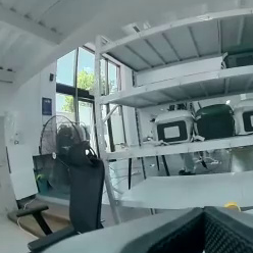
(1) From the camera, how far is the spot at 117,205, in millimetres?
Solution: 1190
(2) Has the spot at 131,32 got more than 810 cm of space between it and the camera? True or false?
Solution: False
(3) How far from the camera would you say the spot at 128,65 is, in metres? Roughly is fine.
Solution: 1.61
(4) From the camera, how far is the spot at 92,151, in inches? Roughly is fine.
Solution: 44
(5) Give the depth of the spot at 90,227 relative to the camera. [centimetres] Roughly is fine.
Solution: 94
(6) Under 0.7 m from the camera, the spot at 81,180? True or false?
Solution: False
